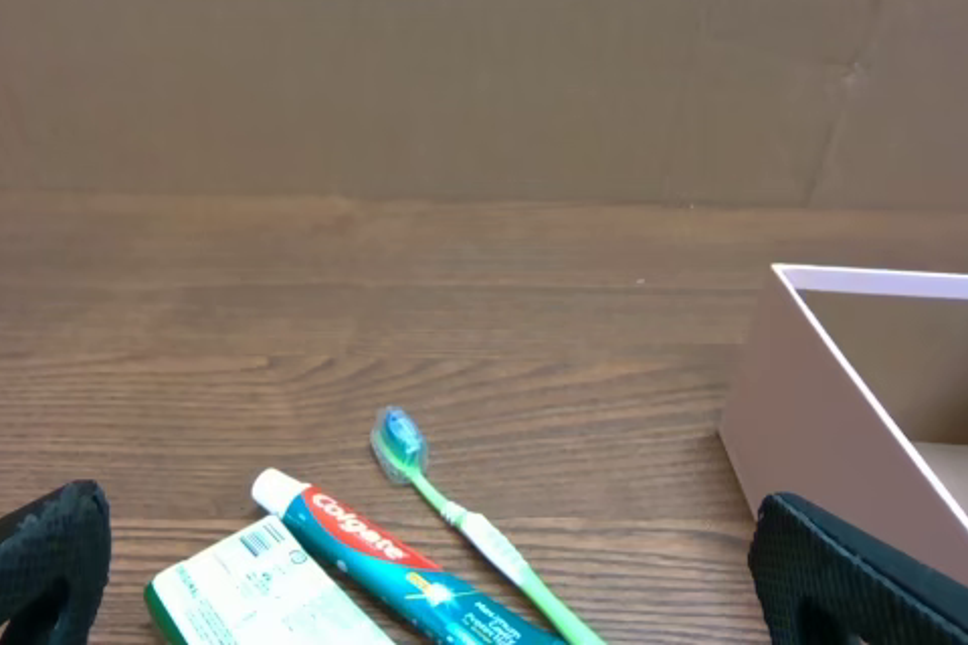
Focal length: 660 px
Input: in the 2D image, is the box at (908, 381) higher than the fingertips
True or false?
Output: true
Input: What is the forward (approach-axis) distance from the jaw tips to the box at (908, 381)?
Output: 8.1 inches
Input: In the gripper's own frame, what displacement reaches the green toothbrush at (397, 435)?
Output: left 0.7 inches, down 5.3 inches, forward 7.3 inches
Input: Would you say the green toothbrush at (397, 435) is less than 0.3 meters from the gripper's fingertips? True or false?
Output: true
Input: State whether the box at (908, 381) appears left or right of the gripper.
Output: right
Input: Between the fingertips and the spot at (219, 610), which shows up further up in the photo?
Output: the fingertips
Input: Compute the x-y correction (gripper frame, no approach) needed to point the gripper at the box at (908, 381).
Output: right 9.5 inches, down 4.7 inches
